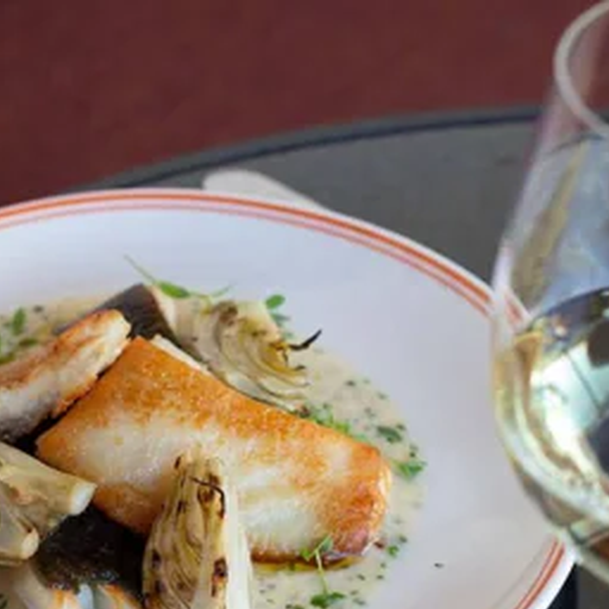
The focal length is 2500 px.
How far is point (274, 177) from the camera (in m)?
0.93
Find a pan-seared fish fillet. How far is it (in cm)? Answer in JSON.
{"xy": [227, 429], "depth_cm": 75.2}
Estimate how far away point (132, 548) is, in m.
0.73
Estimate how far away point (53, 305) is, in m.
0.85
